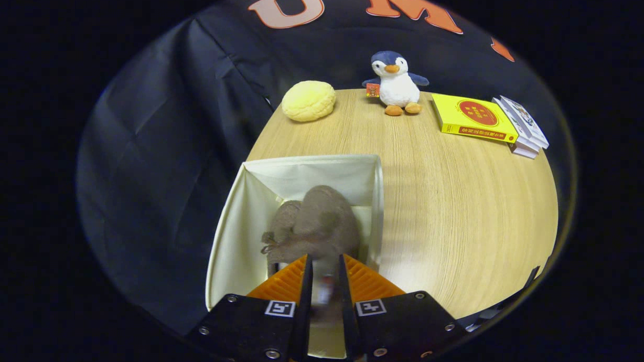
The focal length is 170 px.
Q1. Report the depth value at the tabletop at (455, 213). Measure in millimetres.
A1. Around 267 mm

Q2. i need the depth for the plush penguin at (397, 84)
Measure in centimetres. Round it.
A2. Around 38 cm

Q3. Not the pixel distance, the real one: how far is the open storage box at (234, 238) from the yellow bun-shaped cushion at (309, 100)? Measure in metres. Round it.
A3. Around 0.44 m

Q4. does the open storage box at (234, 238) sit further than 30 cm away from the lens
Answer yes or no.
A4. No

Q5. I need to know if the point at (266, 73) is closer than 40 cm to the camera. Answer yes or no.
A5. No

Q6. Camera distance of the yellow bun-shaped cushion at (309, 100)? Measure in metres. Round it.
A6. Around 0.44 m

